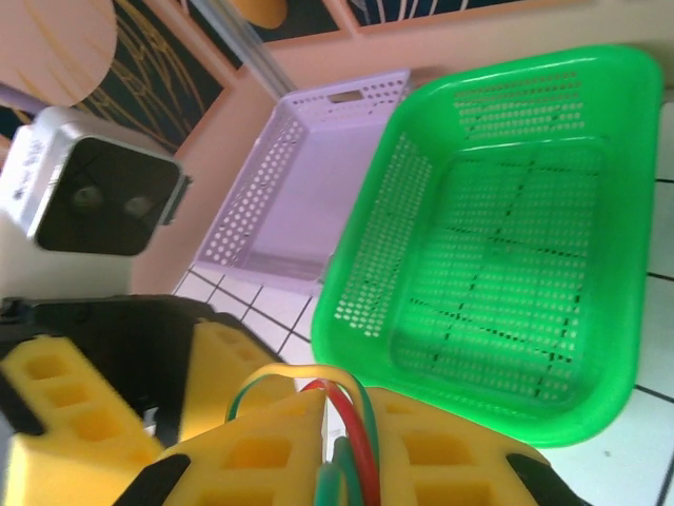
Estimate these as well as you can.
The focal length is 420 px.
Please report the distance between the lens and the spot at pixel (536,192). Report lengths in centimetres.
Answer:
45.8 centimetres.
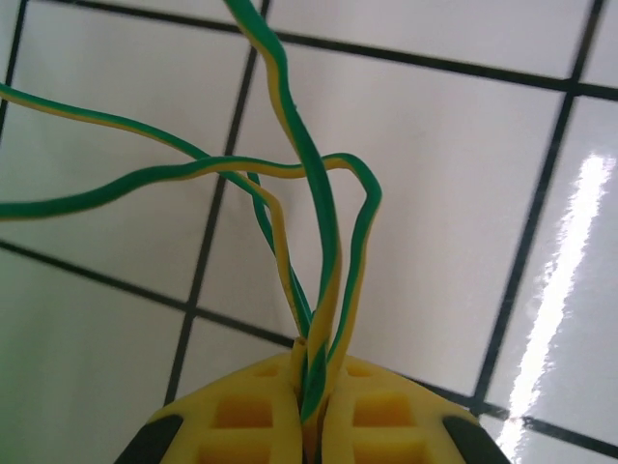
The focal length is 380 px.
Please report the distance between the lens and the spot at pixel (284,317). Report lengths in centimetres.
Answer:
13.1 centimetres.
